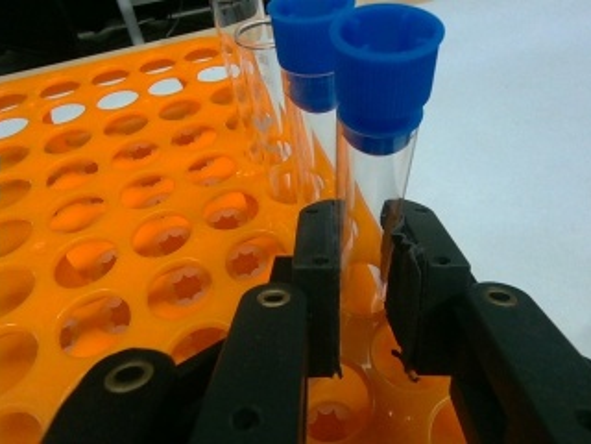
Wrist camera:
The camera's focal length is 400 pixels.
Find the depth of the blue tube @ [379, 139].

5.6 cm

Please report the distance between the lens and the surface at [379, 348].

8.5 cm

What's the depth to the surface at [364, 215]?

7.0 cm

